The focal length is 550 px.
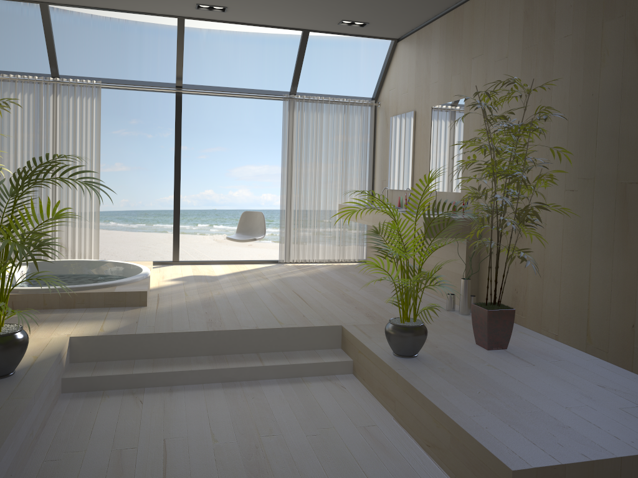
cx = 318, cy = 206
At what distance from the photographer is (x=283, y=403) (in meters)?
3.24

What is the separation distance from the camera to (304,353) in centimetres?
388

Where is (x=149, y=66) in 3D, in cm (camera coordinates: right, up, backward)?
(-494, 406, -1610)

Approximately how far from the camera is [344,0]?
5.18 m

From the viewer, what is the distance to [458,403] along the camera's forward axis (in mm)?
2646

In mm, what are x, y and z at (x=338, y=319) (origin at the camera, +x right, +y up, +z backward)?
(149, -864, -4190)

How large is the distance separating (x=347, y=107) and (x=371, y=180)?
0.97 metres

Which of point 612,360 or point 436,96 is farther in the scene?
point 436,96

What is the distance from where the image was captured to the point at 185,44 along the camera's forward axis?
16.4 m

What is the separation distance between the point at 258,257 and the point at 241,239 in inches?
435

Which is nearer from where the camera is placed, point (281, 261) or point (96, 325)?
point (96, 325)

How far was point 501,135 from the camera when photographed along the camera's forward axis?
4.46 meters

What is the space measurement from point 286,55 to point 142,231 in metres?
6.86

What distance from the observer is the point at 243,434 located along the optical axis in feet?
9.26

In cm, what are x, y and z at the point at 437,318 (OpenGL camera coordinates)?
(93, -88, -432)

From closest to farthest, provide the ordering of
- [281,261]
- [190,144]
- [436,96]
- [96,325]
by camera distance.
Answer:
1. [96,325]
2. [436,96]
3. [281,261]
4. [190,144]

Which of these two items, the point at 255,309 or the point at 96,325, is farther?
the point at 255,309

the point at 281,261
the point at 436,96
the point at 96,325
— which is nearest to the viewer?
the point at 96,325

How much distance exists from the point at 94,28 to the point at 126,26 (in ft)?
2.84

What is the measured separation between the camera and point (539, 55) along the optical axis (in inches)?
158

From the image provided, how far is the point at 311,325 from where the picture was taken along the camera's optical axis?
400 cm

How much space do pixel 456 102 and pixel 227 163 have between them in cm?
1235

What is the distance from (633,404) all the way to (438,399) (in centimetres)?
96
